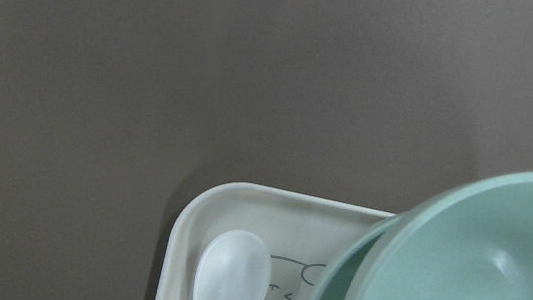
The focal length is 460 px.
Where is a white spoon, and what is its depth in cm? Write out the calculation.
Pixel: (232, 278)
Opposite edges: (193, 297), (262, 298)
Apparent size = √((262 - 193)² + (298 - 297)²) = 69 px
Physical size ≈ 3.4 cm
Depth = focal length × physical size / apparent size = 460 × 3.4 / 69 = 22.7 cm
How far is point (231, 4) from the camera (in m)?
0.242
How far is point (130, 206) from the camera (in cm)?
23.6
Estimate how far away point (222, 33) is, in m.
0.241
